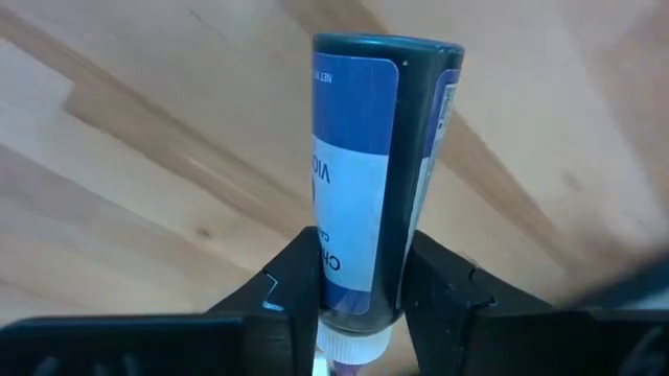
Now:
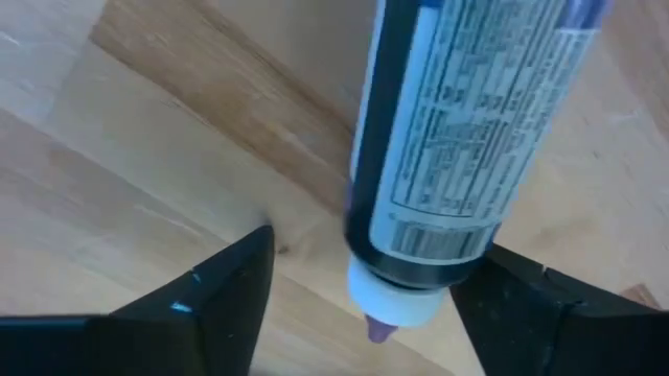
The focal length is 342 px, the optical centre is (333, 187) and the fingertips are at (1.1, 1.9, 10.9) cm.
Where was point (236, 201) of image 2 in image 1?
[167, 201]
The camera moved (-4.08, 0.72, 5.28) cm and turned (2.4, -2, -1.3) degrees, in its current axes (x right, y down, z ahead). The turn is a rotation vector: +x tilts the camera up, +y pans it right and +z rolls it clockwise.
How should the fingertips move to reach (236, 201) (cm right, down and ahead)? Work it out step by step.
In image 1: (167, 201)
Lens distortion: small
With the camera's turn undone = (167, 201) rotated by (-2.4, 2, 1.3) degrees = (181, 211)
Disparity in x = 181 - 236 = -55 px
Pixels from centre = 181 - 333 = -152 px
Depth = (focal length * move right - pixels from centre * move ahead) / disparity = (342 * (-4.08) - (-152) * 5.28) / (-55) = (-1395.36 - (-802.56)) / (-55) = -592.8 / (-55) = 10.8 cm
Right of the camera = (x - centre x) * depth / focal length = (236 - 333) * 10.8 / 342 = -3.1 cm
Down from the camera = (y - centre y) * depth / focal length = (201 - 187) * 10.8 / 342 = 0.4 cm
From the fingertips = (right, down, depth) - fingertips = (-3.1, 0.4, 10.8) - (1.1, 1.9, 10.9) = (-4.2, -1.5, -0.1) cm
Between the fingers? maybe
